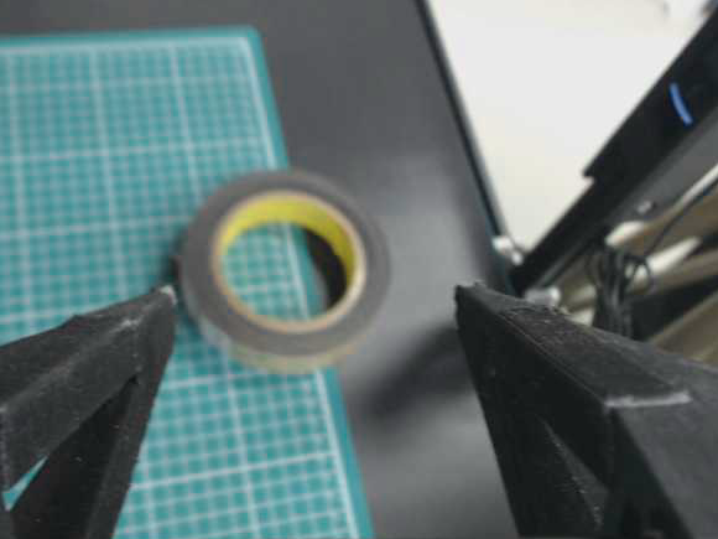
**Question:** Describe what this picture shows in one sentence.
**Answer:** Two dark gripper fingers reach over a dark surface where a roll of tape with a yellow inner ring rests partly on a green cutting mat with a white grid.

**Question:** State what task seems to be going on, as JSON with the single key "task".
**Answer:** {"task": "picking up or placing a roll of tape"}

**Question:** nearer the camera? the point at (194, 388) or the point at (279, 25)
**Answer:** the point at (194, 388)

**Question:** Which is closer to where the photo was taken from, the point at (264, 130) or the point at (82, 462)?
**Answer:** the point at (82, 462)

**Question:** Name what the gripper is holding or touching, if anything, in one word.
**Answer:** Nothing

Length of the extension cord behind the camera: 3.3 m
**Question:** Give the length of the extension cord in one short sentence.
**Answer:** The extension cord is 3.3 m long.

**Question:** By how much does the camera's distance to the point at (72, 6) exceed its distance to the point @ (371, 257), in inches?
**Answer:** 2.8 inches

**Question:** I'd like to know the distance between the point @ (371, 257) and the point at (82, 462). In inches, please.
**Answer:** 12.0 inches

